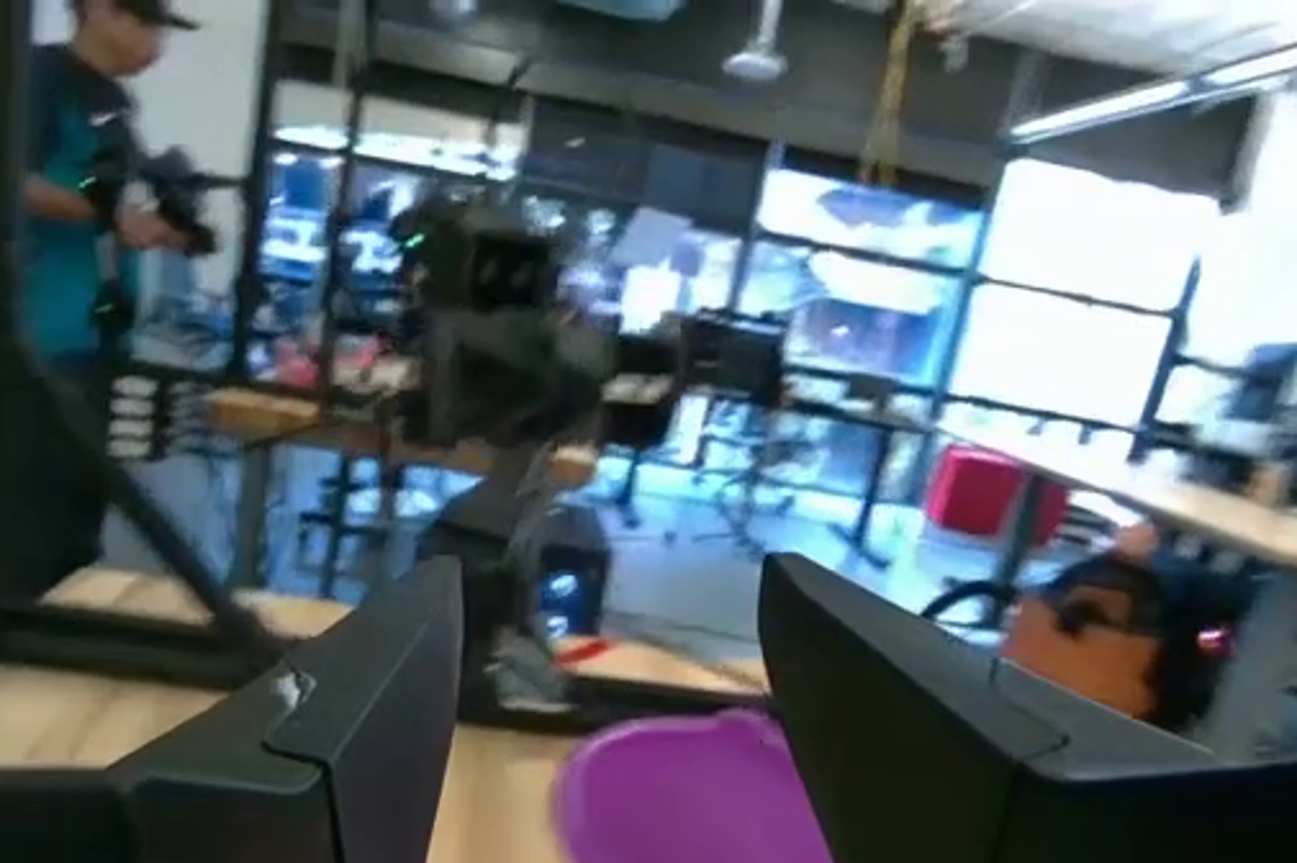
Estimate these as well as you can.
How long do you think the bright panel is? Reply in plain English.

The true length of the bright panel, not its pixel size, is 3.4 ft.

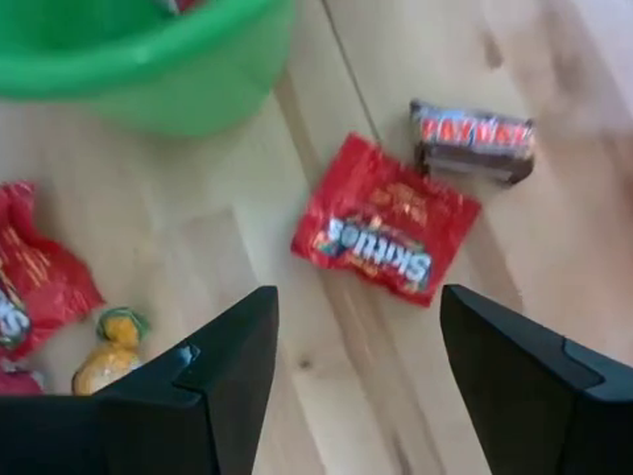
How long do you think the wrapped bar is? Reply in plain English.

The true length of the wrapped bar, not its pixel size, is 0.2 ft.

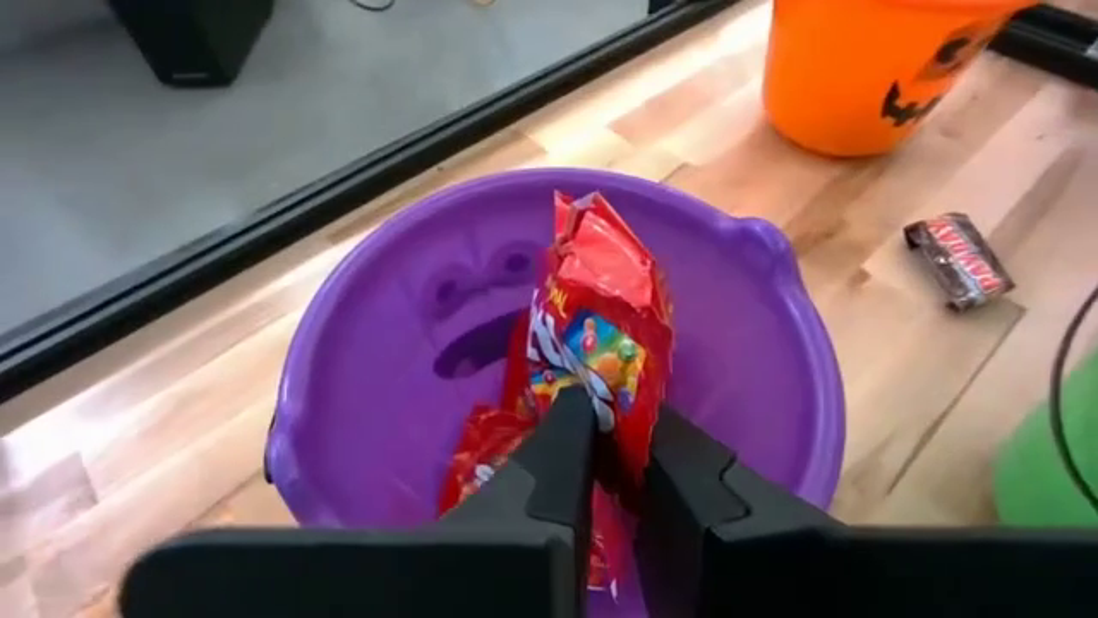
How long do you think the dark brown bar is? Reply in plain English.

The true length of the dark brown bar, not its pixel size, is 0.2 ft.

